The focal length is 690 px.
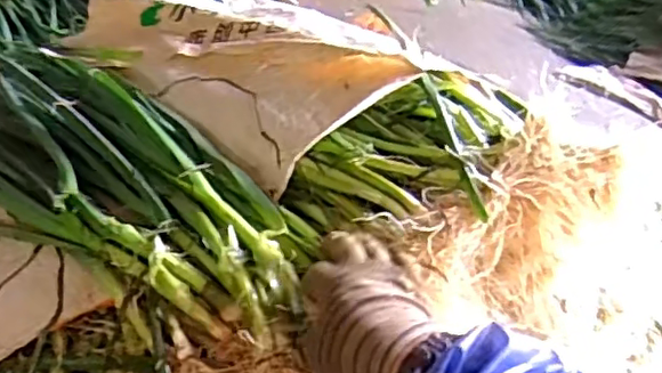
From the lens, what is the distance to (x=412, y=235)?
1.953 feet

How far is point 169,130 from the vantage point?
2.235 feet

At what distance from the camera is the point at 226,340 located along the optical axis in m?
0.556

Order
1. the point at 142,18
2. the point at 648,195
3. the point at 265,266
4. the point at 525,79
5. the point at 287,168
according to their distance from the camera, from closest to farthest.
1. the point at 265,266
2. the point at 287,168
3. the point at 142,18
4. the point at 648,195
5. the point at 525,79

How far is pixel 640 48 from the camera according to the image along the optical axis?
6.939 feet

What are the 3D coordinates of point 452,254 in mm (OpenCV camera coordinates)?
(99, 56, 580)

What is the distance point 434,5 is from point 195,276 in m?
2.010

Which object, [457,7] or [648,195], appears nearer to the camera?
[648,195]

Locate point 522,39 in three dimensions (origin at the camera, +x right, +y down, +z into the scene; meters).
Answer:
(0.609, -0.472, 2.288)

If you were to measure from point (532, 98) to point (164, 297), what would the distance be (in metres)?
1.571

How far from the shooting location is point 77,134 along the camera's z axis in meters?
0.691

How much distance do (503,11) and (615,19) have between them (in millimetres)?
370

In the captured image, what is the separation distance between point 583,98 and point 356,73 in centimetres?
142.9

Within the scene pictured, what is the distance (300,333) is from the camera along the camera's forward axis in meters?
0.527

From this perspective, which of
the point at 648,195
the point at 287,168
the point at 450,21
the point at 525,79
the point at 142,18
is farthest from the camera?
the point at 450,21

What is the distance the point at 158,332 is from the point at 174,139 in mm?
208

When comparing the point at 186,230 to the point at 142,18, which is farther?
the point at 142,18

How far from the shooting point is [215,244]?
1.917ft

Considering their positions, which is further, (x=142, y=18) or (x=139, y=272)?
(x=142, y=18)

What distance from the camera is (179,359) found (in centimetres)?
53.3

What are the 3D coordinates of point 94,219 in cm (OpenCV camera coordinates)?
(-21.2, 3.0, 60.4)

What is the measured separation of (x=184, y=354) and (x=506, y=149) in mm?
339

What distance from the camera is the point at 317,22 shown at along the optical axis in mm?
878
